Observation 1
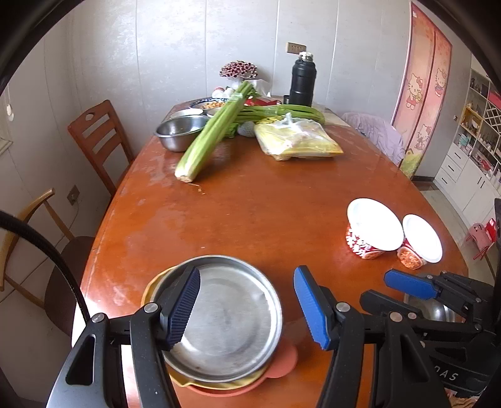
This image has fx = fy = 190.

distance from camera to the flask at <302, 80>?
It's about 23.2 inches away.

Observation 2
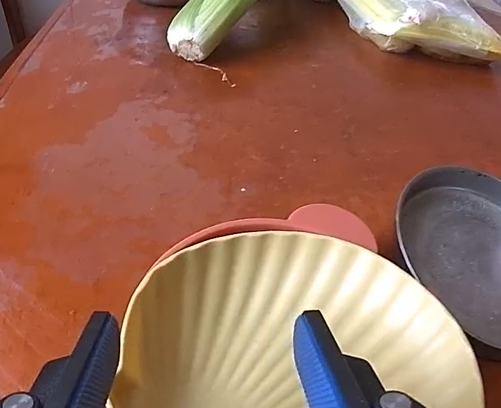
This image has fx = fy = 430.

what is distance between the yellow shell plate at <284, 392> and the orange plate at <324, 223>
Looks like 3.4 inches.

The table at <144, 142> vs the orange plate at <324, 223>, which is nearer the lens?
Closer: the orange plate

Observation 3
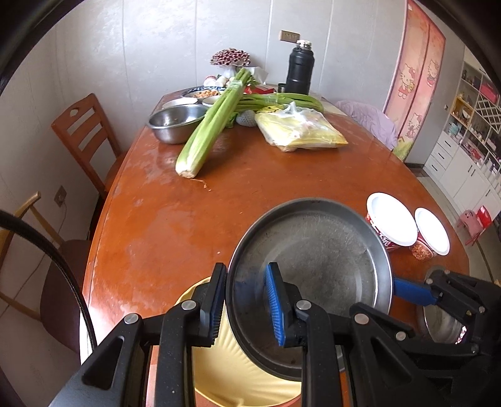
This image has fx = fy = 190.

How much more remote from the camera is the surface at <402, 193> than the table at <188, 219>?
The surface at <402, 193> sits 3.4 inches further back.

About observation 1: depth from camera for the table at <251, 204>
Approximately 13.7 inches.

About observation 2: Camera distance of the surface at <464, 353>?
Close to 6.1 inches.

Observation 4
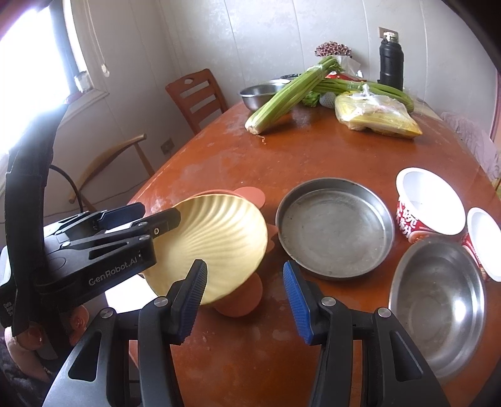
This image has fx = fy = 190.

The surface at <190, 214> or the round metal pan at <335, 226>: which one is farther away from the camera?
It's the surface at <190, 214>.

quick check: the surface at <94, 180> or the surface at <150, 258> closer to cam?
The surface at <150, 258> is closer.

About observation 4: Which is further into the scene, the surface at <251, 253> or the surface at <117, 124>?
The surface at <117, 124>, I'd say.

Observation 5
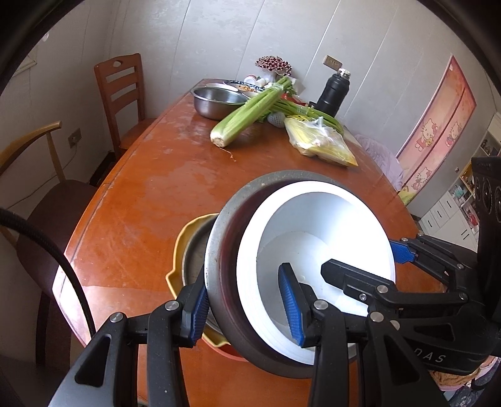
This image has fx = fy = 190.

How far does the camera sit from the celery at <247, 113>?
Its depth is about 14.7 inches.

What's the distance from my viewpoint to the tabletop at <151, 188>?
10.3 inches, roughly.

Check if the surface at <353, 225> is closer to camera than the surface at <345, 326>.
no

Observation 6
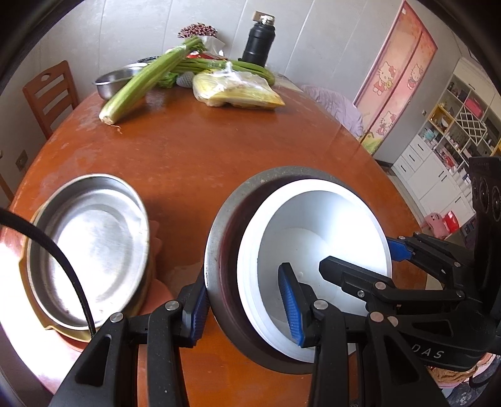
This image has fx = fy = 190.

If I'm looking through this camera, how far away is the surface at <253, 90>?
Roughly 14.8 inches.

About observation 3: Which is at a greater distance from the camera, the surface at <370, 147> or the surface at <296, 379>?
The surface at <370, 147> is further away.

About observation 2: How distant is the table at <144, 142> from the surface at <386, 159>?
They're about 6.9 inches apart.

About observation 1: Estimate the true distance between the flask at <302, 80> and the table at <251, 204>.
They're about 23.9 inches apart.

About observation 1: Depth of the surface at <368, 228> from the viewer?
Somewhere near 12.1 inches.

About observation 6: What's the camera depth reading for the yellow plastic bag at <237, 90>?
It's roughly 14.1 inches from the lens.

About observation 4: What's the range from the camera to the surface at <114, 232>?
Somewhere near 4.3 inches.

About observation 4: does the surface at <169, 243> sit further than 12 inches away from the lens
no

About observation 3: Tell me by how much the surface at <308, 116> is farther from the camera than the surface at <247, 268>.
It's 12.2 inches farther away.

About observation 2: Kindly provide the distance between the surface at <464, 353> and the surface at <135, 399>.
Looks like 5.3 inches.

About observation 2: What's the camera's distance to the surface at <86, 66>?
Approximately 13.9 inches.

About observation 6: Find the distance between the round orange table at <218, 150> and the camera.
It's 11.2 inches away.

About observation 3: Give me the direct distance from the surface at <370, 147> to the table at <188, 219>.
23.3 inches

